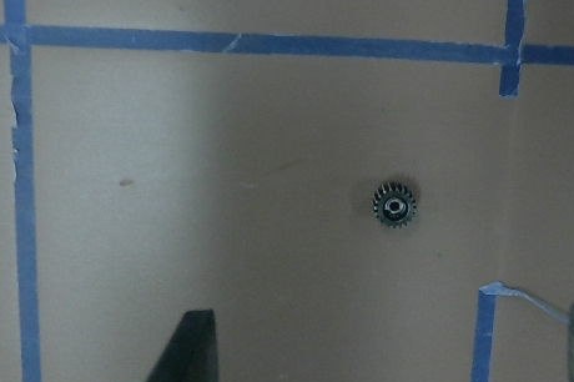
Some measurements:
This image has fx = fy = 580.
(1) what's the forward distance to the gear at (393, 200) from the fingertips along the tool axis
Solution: Around 0.136 m forward.
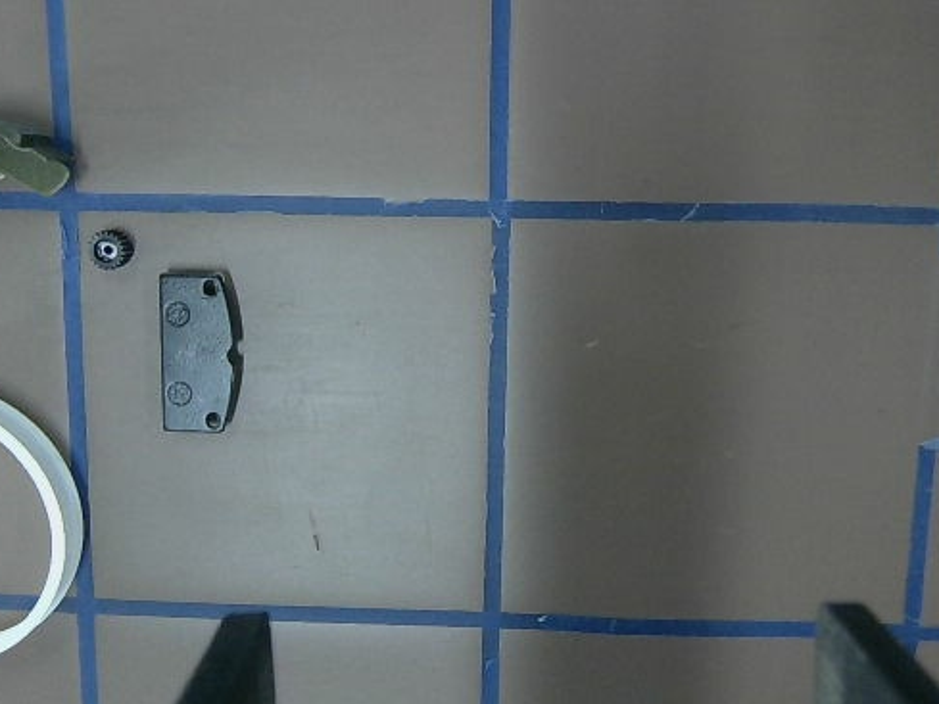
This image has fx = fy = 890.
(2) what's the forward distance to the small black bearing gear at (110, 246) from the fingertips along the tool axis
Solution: Around 0.337 m forward.
